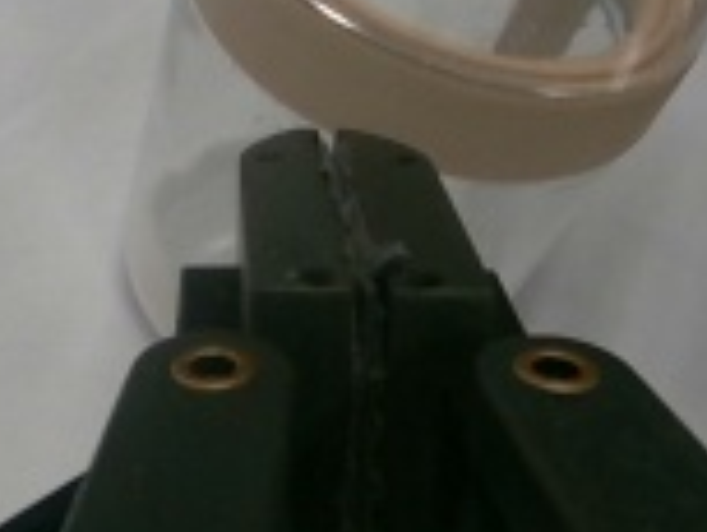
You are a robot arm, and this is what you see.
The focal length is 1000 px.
Q: Depth of pixel (x=103, y=303) from the viewer (cm)?
A: 20.4
Q: Depth to pixel (x=413, y=460), please. (Unit: cm)
A: 8.8
Q: camera distance: pixel (x=413, y=2) less than pixel (x=57, y=446)?
A: Yes.
